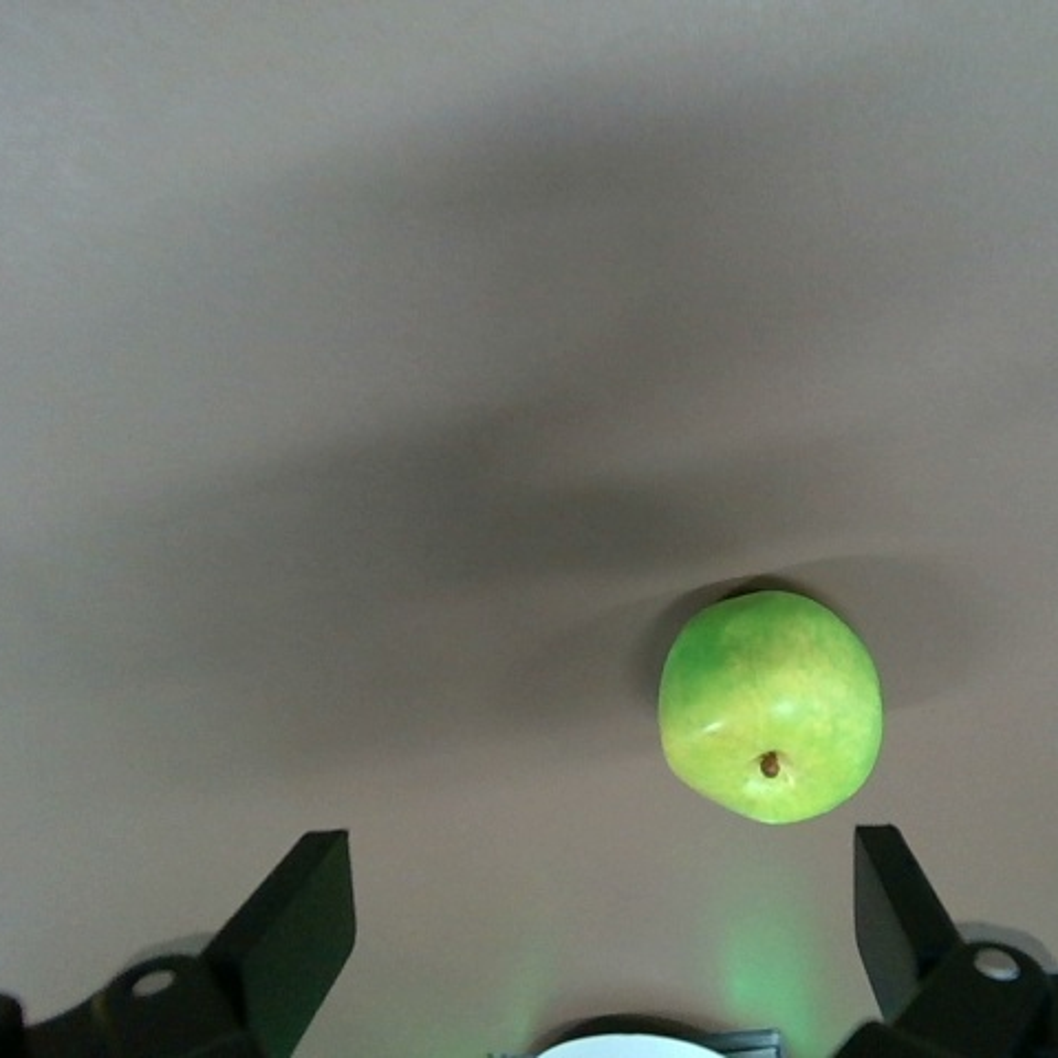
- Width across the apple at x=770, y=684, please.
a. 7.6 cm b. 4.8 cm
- a. 7.6 cm
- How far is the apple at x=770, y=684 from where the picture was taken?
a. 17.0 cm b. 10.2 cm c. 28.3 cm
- c. 28.3 cm
